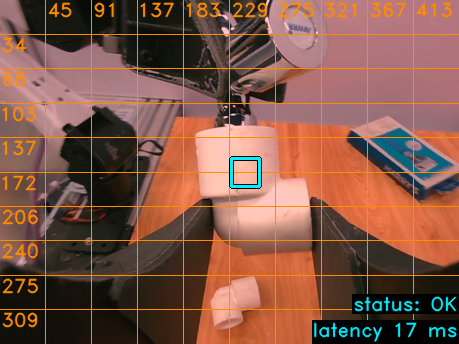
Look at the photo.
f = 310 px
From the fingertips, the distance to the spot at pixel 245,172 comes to 0.030 m.
